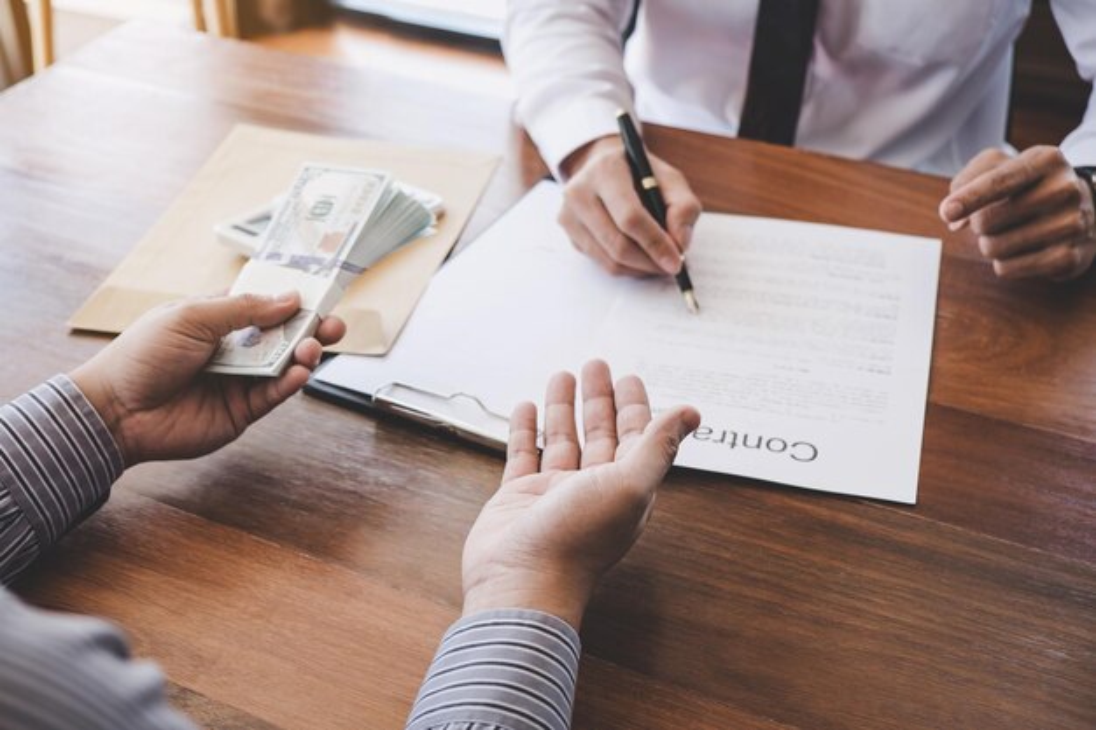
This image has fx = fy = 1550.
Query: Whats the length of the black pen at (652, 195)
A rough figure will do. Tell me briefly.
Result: 0.13 meters, roughly.
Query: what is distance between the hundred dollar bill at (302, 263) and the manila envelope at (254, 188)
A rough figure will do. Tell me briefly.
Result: Estimated: 0.14 meters.
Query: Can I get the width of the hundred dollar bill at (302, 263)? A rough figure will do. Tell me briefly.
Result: Around 0.05 meters across.
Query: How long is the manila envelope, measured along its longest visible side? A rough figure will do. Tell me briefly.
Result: around 0.27 meters
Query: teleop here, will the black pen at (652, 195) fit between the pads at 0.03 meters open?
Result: yes
